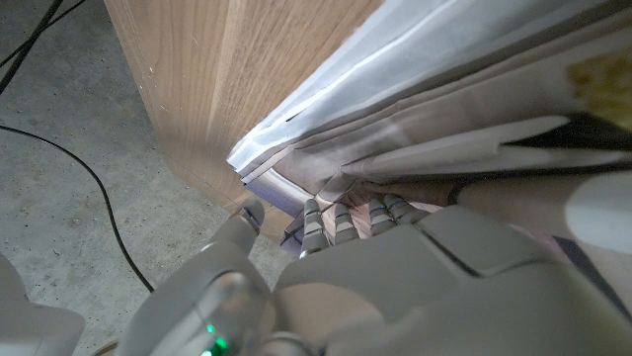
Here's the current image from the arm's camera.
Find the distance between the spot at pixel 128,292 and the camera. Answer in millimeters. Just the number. 728
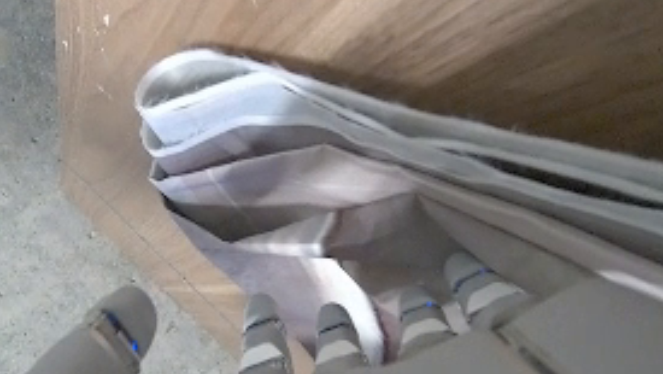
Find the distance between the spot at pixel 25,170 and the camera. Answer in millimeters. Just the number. 822
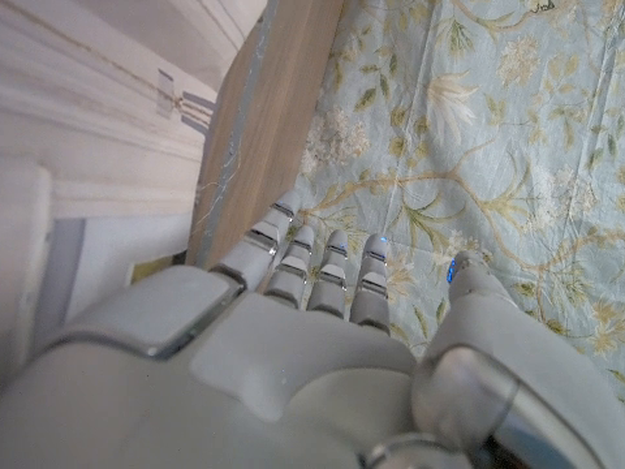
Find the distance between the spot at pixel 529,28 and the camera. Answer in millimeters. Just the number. 474
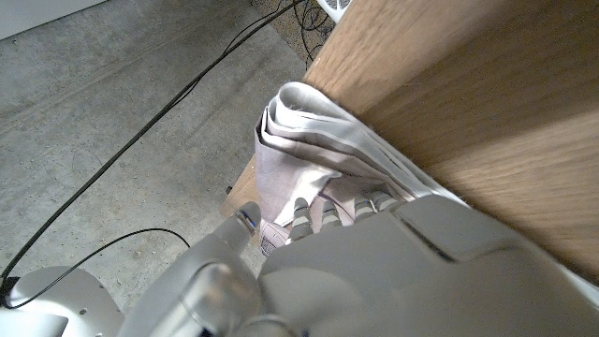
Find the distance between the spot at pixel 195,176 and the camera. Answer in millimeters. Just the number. 872
